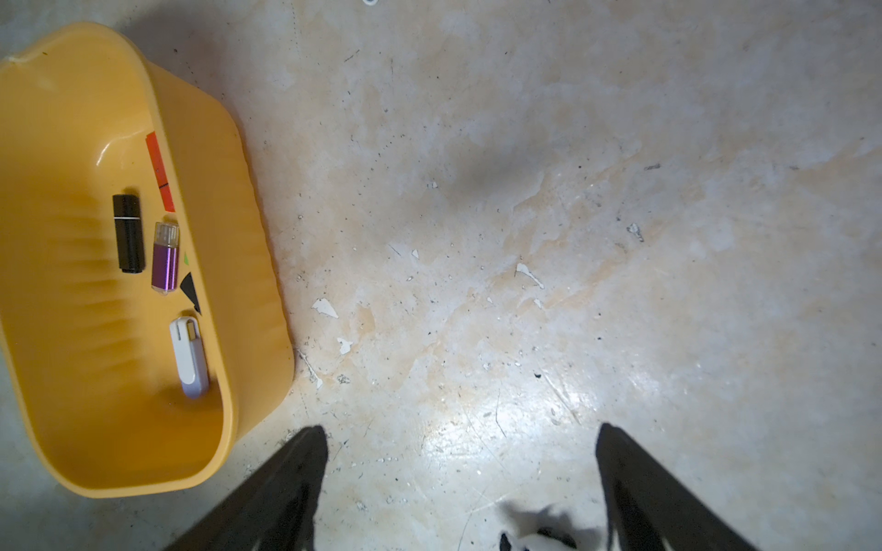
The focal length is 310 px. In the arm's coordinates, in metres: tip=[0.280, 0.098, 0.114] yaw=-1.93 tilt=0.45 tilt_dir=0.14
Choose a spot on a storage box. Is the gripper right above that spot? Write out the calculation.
Storage box: at (229, 238)
Where the gripper would land: (485, 343)
Error right in the picture ≈ -0.151 m
Error up in the picture ≈ 0.061 m
Picture right, in the arm's axes = (cos(yaw), sin(yaw)) = (cos(-1.93), sin(-1.93)) = (-0.352, -0.936)
Picture up, in the arm's axes = (-sin(yaw), cos(yaw)) = (0.936, -0.352)
Move = error right * picture right + error up * picture up = -0.151 * (-0.352, -0.936) + 0.061 * (0.936, -0.352) = (0.110, 0.120) m
Target = tip + move = (0.280, 0.098) + (0.110, 0.120) = (0.390, 0.218) m
Length of the move = sqrt(0.110^2 + 0.120^2) = 0.163 m
Lined up (within 0.02 m)? 0.163 >= 0.02, so no
